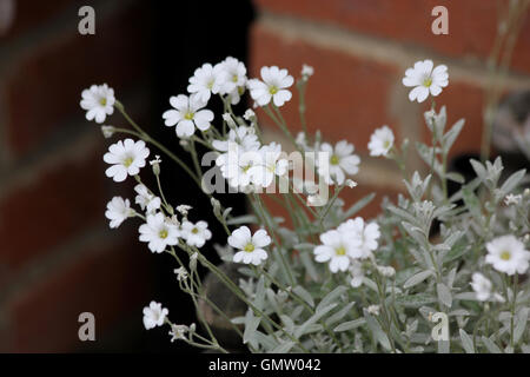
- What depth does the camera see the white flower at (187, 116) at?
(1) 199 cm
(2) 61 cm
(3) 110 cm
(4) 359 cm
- 2
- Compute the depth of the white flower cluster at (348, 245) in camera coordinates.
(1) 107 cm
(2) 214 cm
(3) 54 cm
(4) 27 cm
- 3
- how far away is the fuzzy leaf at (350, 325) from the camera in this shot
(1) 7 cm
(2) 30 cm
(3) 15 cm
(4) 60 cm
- 4
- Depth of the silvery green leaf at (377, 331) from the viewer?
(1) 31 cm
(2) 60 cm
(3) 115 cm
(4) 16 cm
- 2
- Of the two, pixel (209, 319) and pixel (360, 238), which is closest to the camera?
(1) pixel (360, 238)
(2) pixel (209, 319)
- 1
